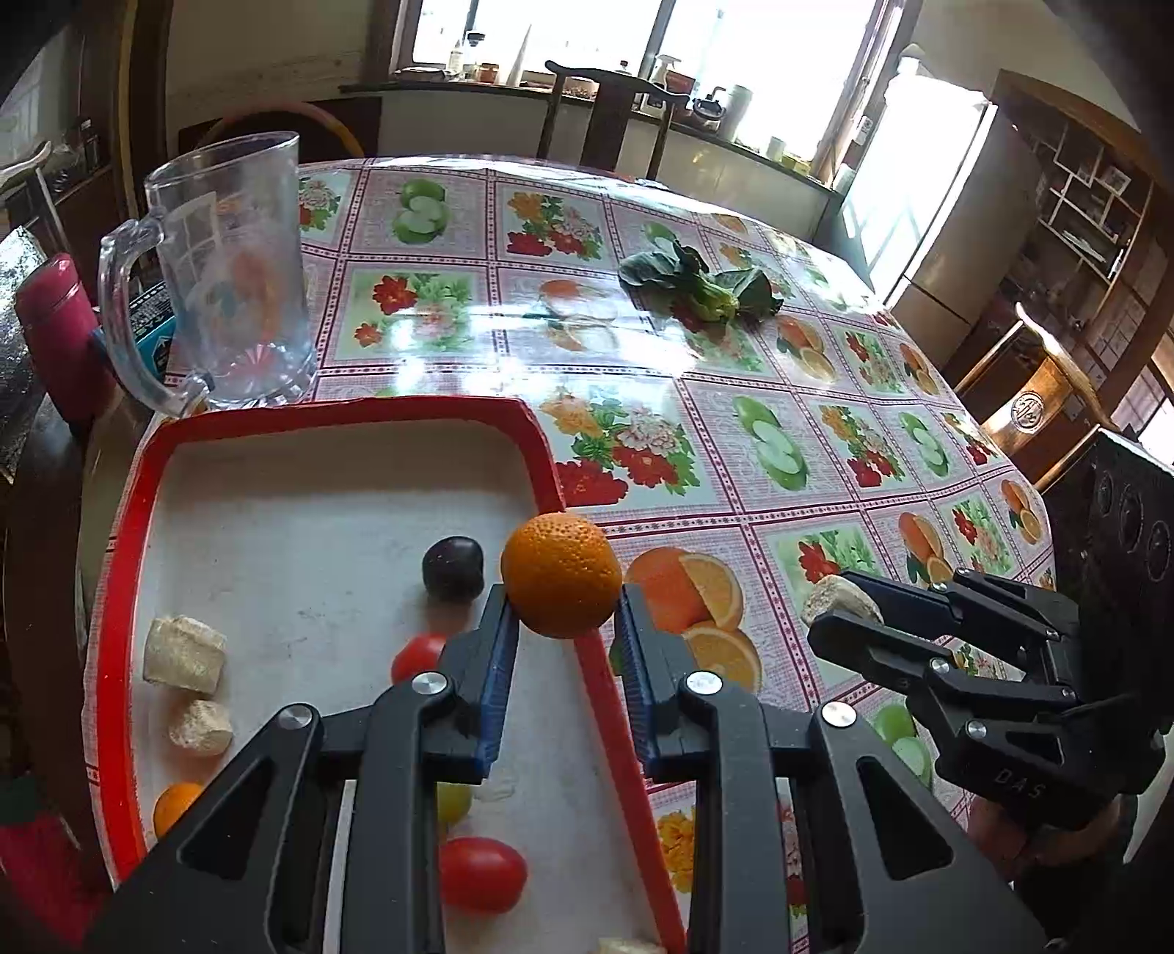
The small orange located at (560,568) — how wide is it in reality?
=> About 2.8 cm.
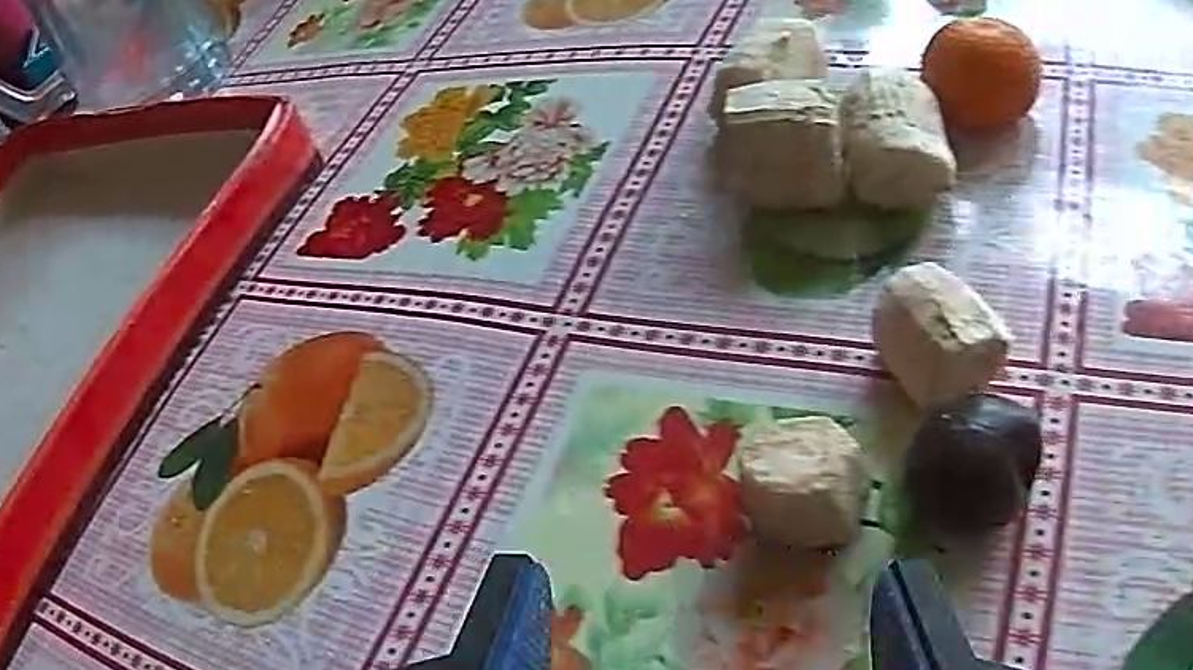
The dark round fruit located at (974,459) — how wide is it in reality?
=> About 2.6 cm.
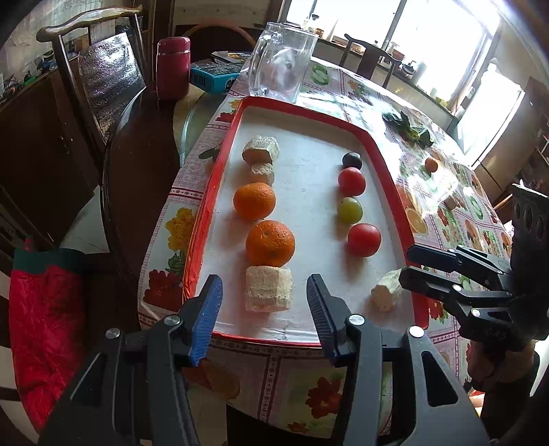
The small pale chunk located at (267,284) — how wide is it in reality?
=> About 3.0 cm.
